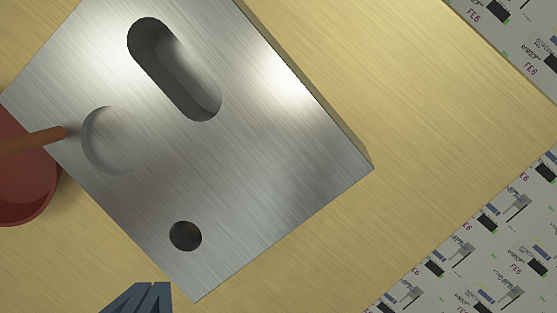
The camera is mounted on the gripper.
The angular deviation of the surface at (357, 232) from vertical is 90°.
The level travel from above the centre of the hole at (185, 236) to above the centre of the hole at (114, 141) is 7cm.
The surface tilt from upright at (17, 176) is 90°.
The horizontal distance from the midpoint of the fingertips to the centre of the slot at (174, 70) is 7cm.
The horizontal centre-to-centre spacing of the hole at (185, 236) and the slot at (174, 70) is 10cm.
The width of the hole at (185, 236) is 2cm.
